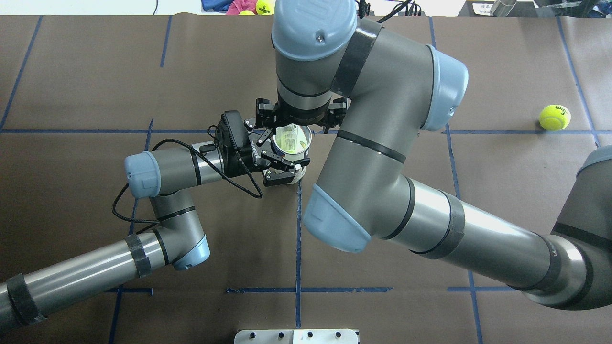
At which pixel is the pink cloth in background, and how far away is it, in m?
(237, 6), 1.158 m
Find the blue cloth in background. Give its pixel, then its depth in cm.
(207, 5), 117.5 cm
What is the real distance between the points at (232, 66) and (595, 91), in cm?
103.5
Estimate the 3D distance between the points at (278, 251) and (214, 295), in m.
0.171
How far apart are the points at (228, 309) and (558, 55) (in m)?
1.151
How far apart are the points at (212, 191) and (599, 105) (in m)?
1.085
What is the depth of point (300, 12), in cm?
28.8
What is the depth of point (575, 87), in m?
0.953
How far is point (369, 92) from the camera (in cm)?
32.0
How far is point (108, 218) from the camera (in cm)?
81.1
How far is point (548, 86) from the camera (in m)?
0.949
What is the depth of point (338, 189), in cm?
32.1
